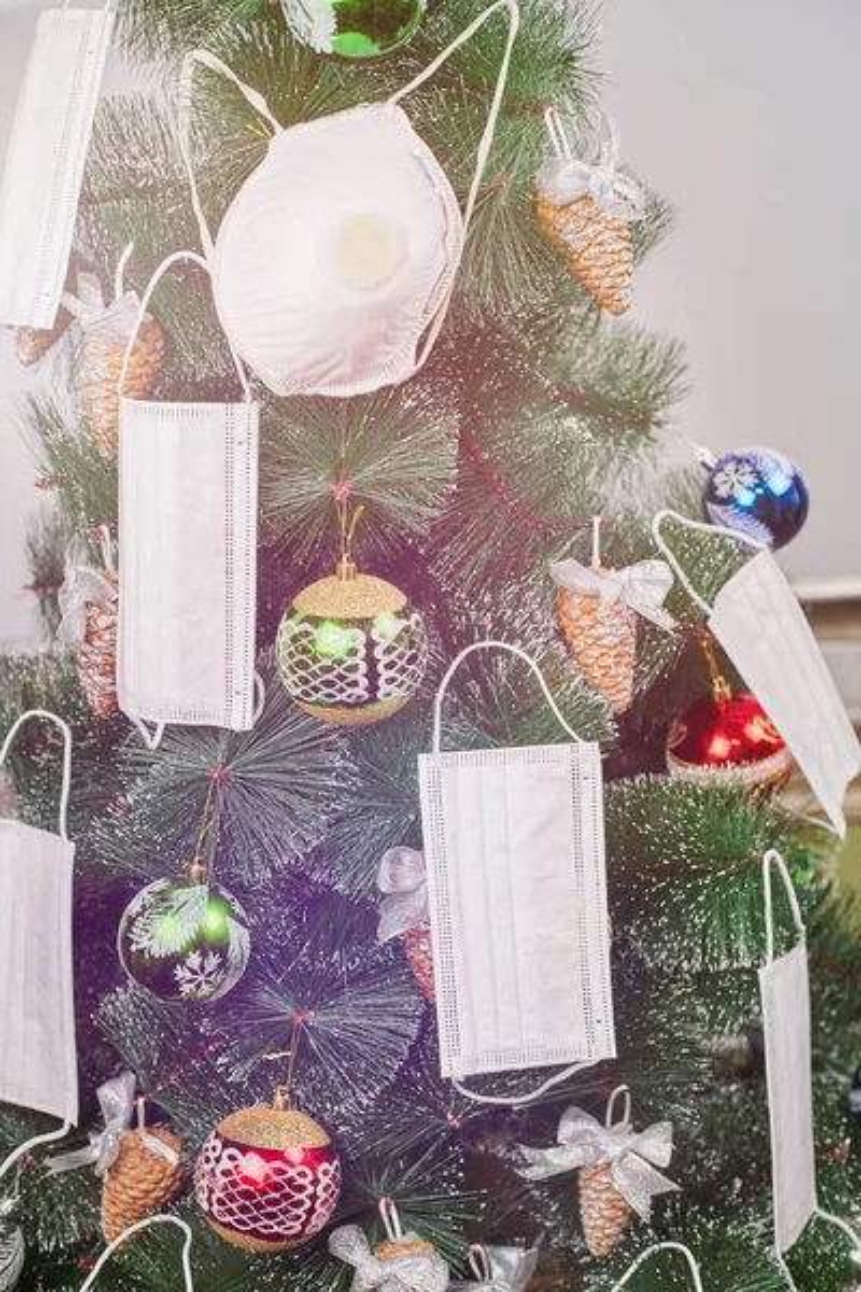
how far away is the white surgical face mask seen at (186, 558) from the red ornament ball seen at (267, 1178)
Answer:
~1.1ft
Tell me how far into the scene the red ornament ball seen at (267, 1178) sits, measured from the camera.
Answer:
~4.1ft
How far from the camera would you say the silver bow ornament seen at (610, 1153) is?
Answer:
~4.3ft
